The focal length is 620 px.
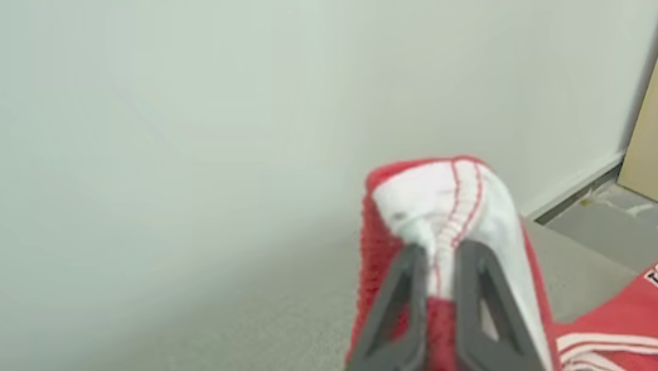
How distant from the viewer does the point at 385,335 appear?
8.5 centimetres

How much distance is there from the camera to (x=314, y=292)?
530 millimetres

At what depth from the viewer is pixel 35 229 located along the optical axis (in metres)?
0.503

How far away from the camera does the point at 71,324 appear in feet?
1.825

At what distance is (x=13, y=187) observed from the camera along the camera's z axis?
474 mm

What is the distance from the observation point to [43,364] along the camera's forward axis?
552 millimetres
